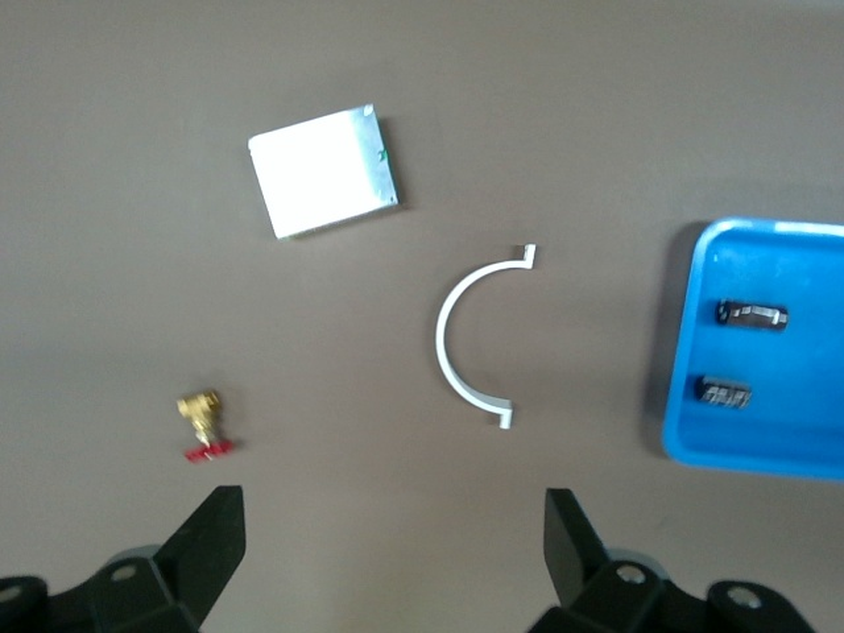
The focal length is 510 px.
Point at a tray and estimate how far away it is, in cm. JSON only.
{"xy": [762, 263], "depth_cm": 54.0}
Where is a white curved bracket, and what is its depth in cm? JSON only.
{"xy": [496, 405], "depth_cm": 55.4}
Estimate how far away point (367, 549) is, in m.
0.610
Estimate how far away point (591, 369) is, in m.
0.567
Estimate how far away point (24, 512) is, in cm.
62.0
